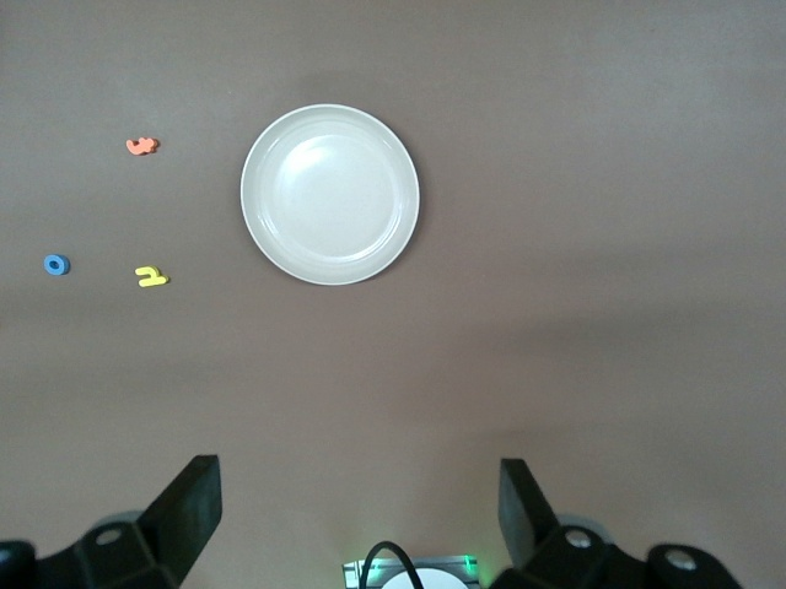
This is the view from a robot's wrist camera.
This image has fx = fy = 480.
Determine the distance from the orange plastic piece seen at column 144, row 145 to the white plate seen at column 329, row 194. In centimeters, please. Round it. 22 centimeters
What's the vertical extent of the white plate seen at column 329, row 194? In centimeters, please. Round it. 2 centimeters
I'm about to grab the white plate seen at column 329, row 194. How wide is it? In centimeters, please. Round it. 20 centimeters
